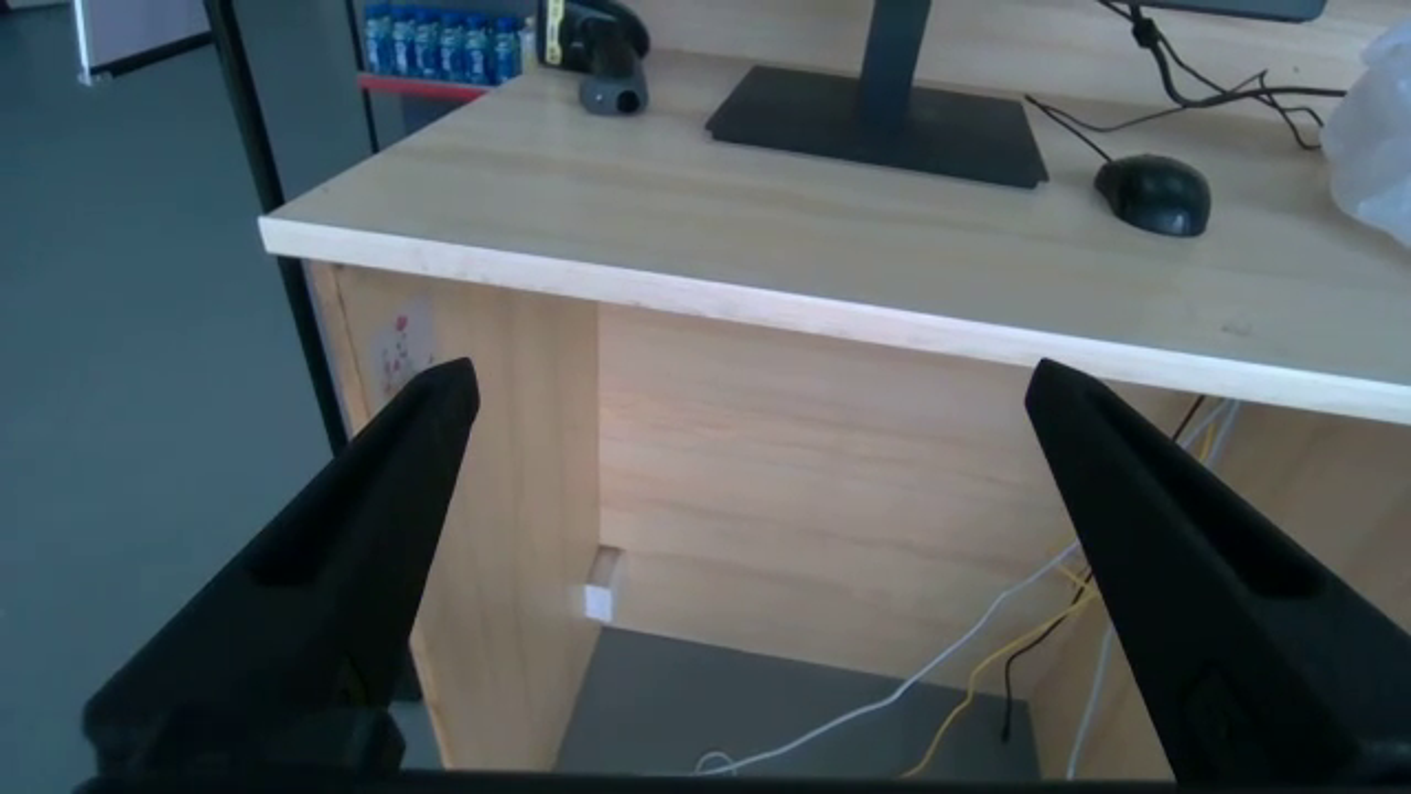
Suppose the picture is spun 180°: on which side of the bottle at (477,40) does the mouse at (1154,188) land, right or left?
left

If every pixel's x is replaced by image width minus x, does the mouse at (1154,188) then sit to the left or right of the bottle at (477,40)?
left

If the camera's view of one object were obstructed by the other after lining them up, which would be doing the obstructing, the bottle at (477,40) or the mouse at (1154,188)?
the mouse

